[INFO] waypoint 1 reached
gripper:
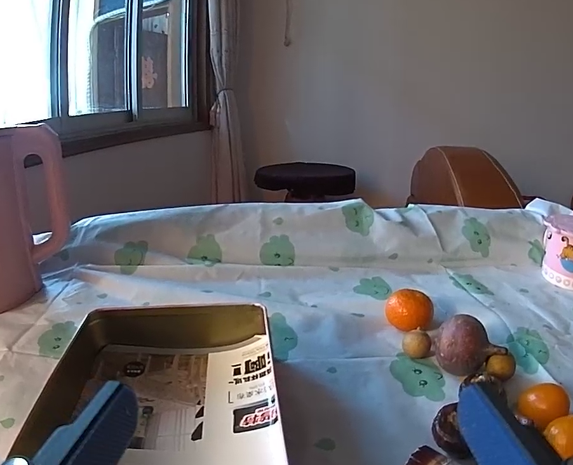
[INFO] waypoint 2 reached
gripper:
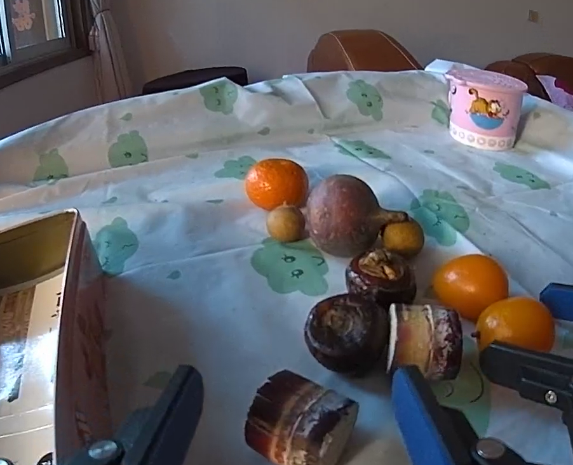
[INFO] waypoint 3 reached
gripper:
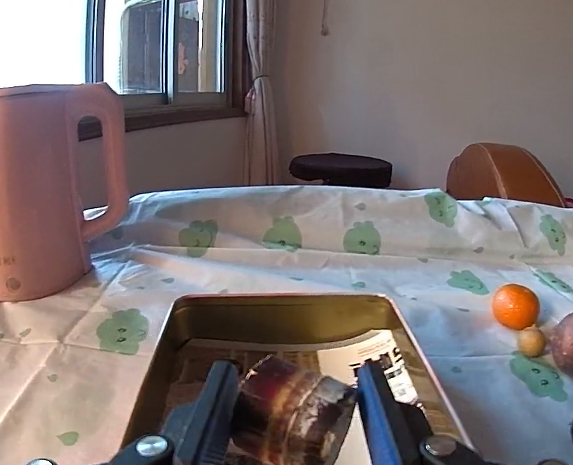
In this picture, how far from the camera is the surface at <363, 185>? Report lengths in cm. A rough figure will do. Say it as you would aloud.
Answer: two hundred twelve centimetres
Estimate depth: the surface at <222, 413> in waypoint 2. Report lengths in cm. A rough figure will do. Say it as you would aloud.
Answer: fifteen centimetres
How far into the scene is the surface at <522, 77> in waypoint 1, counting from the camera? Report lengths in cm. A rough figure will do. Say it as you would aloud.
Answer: two hundred ten centimetres
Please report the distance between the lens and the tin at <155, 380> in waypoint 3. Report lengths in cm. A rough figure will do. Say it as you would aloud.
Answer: nineteen centimetres
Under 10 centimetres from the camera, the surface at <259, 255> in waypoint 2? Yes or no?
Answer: no
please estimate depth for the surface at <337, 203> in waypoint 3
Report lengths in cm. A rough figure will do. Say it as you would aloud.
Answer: forty-seven centimetres
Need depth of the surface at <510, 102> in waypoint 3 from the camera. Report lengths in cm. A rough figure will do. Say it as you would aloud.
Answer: two hundred twelve centimetres
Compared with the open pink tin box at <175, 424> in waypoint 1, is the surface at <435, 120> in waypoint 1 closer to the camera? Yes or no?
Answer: no
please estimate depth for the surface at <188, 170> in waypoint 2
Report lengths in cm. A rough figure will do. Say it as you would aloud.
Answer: thirty-six centimetres
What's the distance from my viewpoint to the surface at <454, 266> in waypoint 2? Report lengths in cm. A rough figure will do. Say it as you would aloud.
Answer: eighteen centimetres
